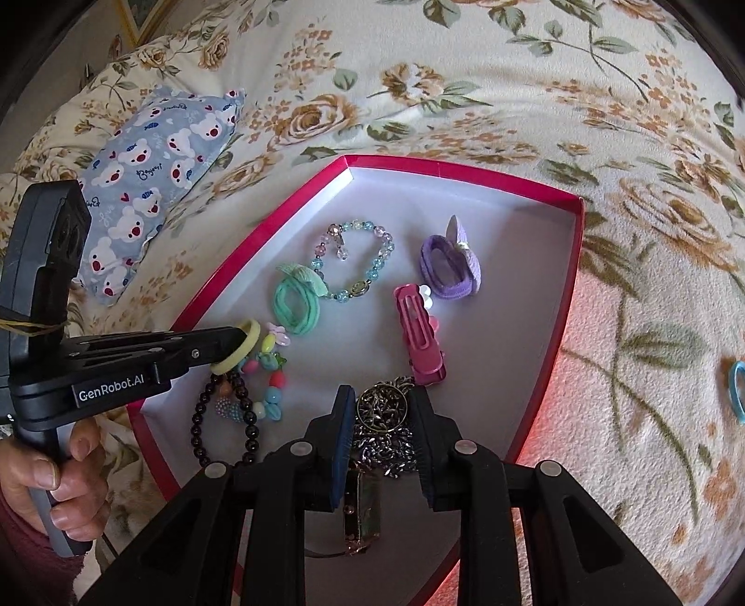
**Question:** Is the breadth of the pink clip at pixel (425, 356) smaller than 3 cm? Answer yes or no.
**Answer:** Yes.

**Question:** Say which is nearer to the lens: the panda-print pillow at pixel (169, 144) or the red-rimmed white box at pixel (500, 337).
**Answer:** The red-rimmed white box.

